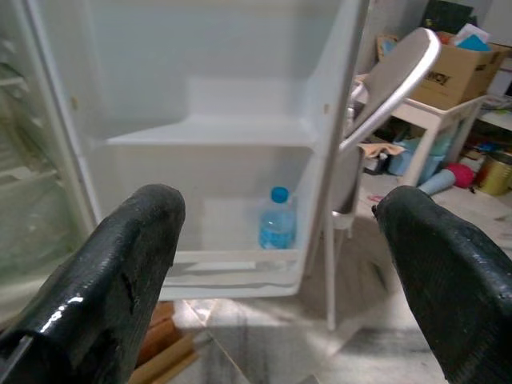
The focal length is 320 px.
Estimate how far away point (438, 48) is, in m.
0.53
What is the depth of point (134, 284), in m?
0.07
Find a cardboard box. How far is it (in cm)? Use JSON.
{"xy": [468, 79], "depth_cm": 127.5}
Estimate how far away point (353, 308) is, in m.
0.95
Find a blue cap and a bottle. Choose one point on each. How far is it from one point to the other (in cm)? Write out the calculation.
Blue cap: at (280, 192), depth ≈ 54.1 cm
Bottle: at (278, 218), depth ≈ 55.8 cm
Offset across the image ≈ 4.5 cm
Depth offset = 55.8 - 54.1 = 1.7 cm
Total distance = √(offset across the image² + depth offset²) = √(4.5² + 1.7²) = 4.8 cm
